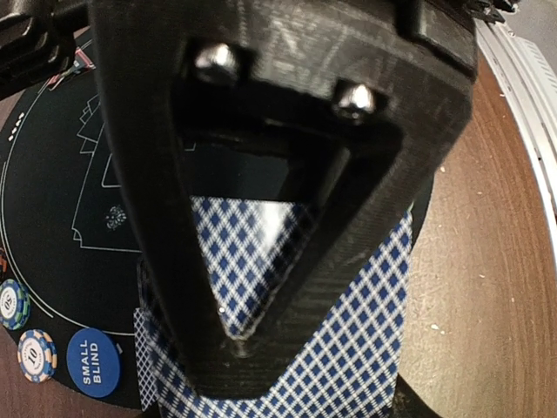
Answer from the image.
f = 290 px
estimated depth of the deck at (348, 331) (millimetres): 56
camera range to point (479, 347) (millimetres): 153
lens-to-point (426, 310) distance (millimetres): 165
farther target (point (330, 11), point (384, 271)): point (384, 271)
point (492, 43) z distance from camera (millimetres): 264
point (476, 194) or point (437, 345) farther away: point (476, 194)
